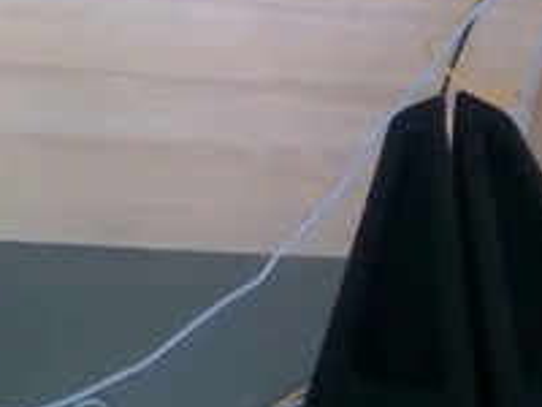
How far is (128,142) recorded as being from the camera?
3.800ft

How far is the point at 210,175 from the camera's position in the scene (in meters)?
1.185

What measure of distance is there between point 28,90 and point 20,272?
292 millimetres

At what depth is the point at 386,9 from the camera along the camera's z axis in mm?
956

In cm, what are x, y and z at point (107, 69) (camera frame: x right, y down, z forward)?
(-18.0, -15.2, 107.0)

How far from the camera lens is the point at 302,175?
1.164 metres

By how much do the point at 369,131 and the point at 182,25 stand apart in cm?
25.6

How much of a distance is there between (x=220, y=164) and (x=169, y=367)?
0.265 metres

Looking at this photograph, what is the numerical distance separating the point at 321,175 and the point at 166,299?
0.903 ft

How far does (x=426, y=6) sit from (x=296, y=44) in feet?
0.498

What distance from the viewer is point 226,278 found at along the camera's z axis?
1.268 m

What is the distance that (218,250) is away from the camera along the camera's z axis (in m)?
1.298

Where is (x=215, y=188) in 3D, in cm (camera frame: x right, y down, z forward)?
(-6.5, -1.8, 120.2)

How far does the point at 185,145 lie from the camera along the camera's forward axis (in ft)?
3.774

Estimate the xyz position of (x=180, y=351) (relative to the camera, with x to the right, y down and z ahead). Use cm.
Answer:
(-10.9, 19.0, 120.8)

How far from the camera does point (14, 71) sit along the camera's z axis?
3.583 feet

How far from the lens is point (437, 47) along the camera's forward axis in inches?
38.78
